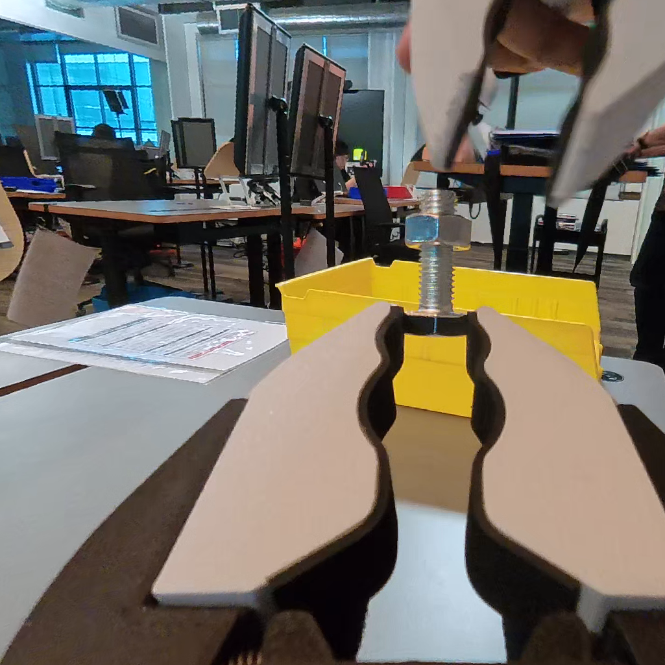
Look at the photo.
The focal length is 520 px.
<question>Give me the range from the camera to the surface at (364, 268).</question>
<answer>0.650 m</answer>
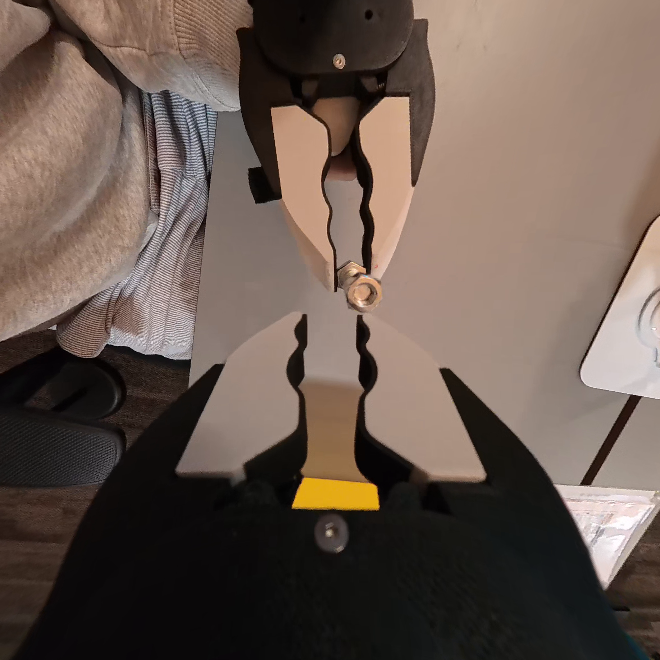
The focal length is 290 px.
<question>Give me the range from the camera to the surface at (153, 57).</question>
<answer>0.218 m</answer>
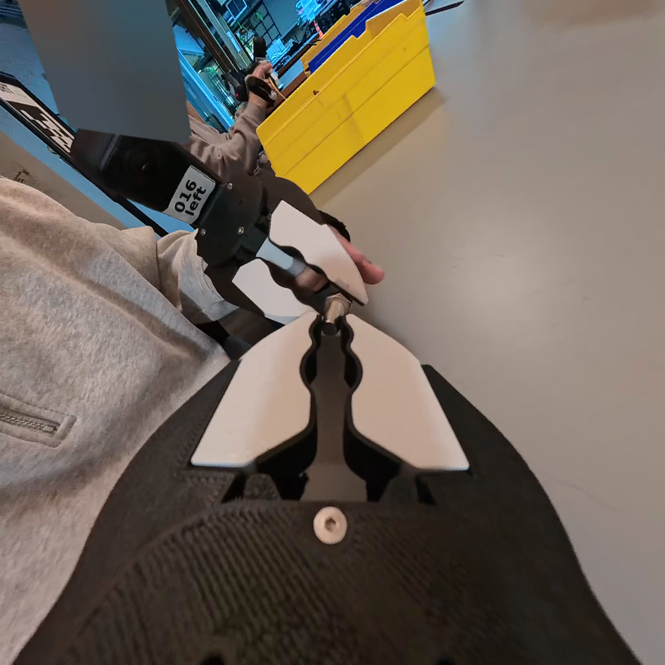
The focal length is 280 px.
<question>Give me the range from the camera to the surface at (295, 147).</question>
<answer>0.434 m</answer>
